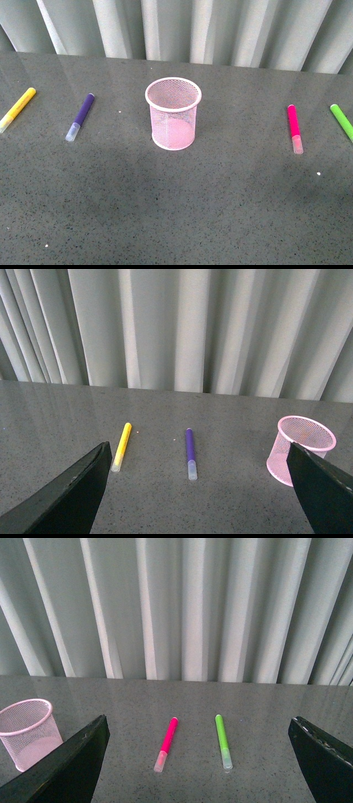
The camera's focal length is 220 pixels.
the purple pen at (x=190, y=453) distance to camera	17.0 in
the yellow marker at (x=122, y=445) compared to the point at (x=311, y=483), nearer	the point at (x=311, y=483)
depth at the point at (x=227, y=307)	22.0 in
depth to the point at (x=89, y=488)	3.2 in
which nearer the point at (x=150, y=358) or the point at (x=54, y=426)	the point at (x=54, y=426)
camera range to the point at (x=272, y=327)	23.3 in
point-to-point distance the purple pen at (x=190, y=453)–the yellow marker at (x=122, y=445)	5.4 in
